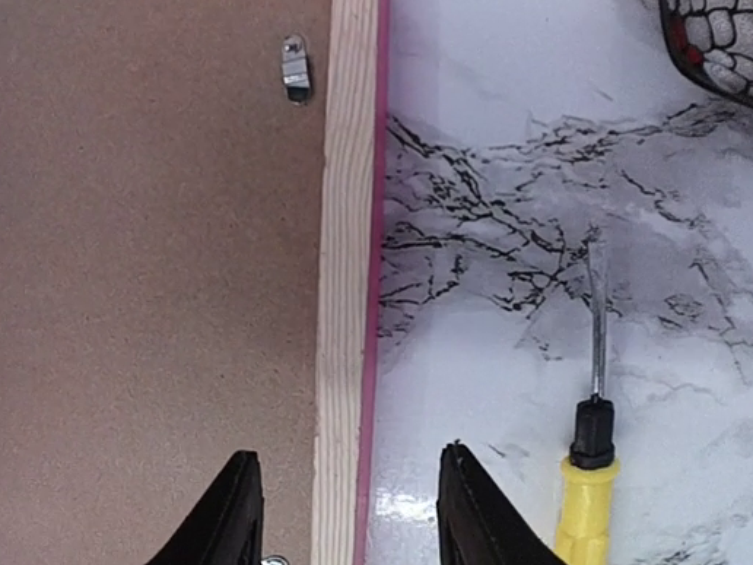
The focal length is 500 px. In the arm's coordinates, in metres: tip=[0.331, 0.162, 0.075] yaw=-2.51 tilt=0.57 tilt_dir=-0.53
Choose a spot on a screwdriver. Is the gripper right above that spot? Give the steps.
Screwdriver: pixel (588, 466)
Spot straight below the gripper: (397, 392)
Error right in the picture ≈ 0.060 m
Error up in the picture ≈ -0.020 m
Picture right, in the arm's axes = (cos(yaw), sin(yaw)) = (cos(-2.51), sin(-2.51)) = (-0.807, -0.590)
Picture up, in the arm's axes = (-sin(yaw), cos(yaw)) = (0.590, -0.807)
Move = error right × picture right + error up × picture up = 0.060 × (-0.807, -0.590) + (-0.020) × (0.590, -0.807) = (-0.060, -0.019) m
Target = tip + move = (0.331, 0.162) + (-0.060, -0.019) = (0.271, 0.143) m
Length of the move = √((-0.060)² + (-0.019)²) = 0.063 m
Lined up (within 0.02 m)? 0.063 ≥ 0.02, so no
